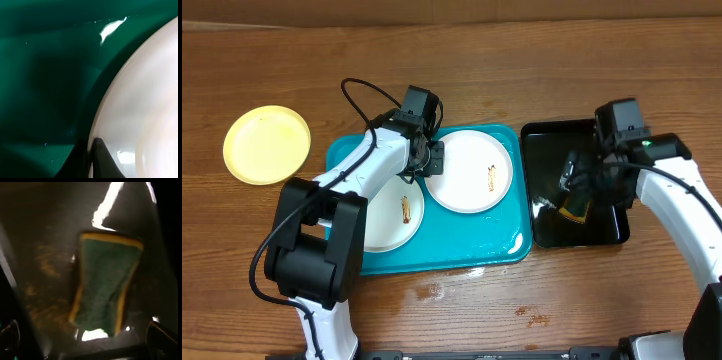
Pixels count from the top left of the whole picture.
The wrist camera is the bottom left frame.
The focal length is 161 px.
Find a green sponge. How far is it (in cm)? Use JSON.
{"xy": [104, 283], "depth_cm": 14.7}
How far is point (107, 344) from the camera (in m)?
0.191
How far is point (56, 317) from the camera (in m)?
0.193
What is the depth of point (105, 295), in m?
0.149
